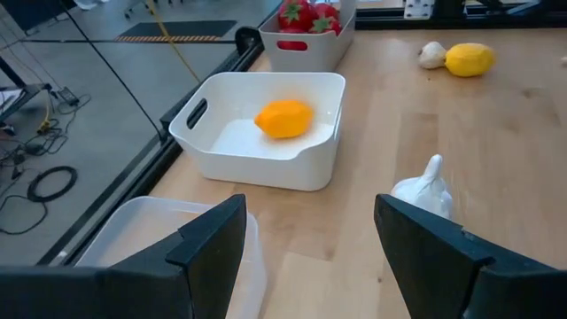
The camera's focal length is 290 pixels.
How much distance separates the camera from the orange-yellow lemon at pixel (x=283, y=119)? Answer in a sentence.
Looking through the camera, the orange-yellow lemon at pixel (x=283, y=119) is about 380 mm away.
Sideways, where's the orange-yellow lemon at pixel (x=283, y=119) compared to the fingertips? Answer in a sentence.
For the fingers to line up with the orange-yellow lemon at pixel (x=283, y=119), the hand should shift 14 mm to the left.
